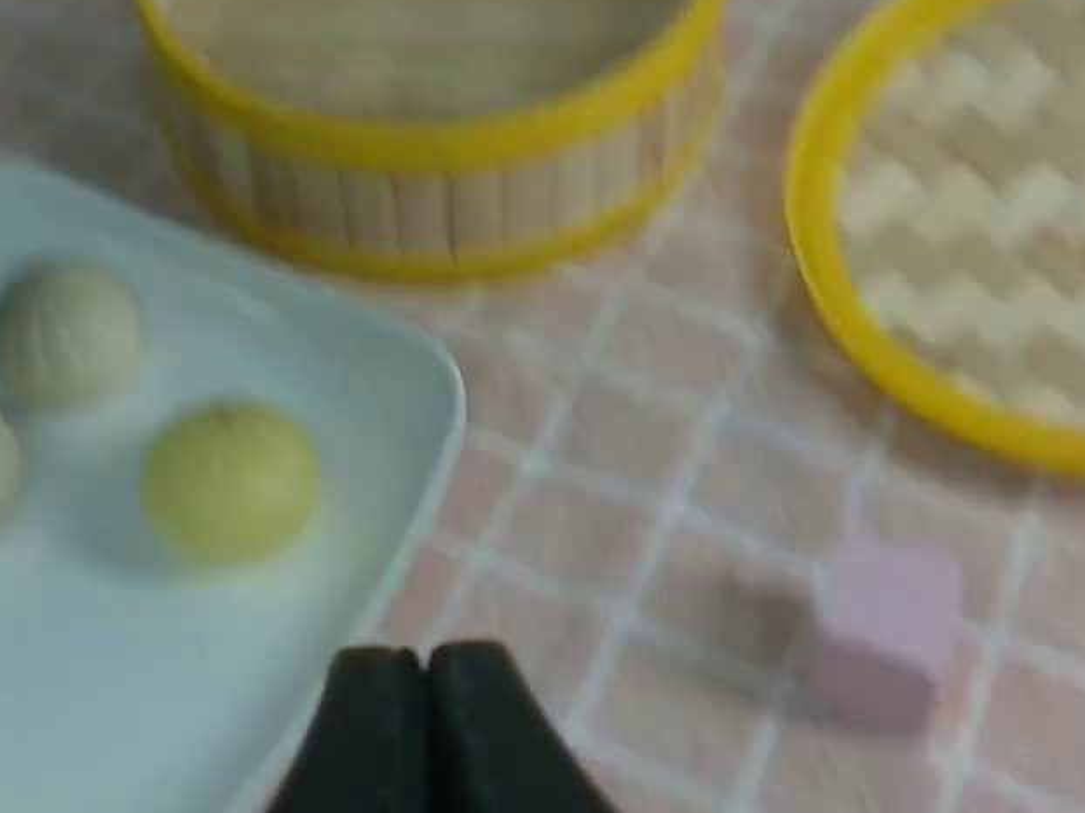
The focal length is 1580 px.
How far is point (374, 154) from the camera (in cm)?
53.1
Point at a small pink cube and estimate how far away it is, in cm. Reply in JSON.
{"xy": [890, 592], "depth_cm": 43.1}
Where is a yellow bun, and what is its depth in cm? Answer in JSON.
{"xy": [231, 470], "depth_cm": 46.6}
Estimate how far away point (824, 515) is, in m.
0.492
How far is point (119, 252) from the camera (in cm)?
58.4
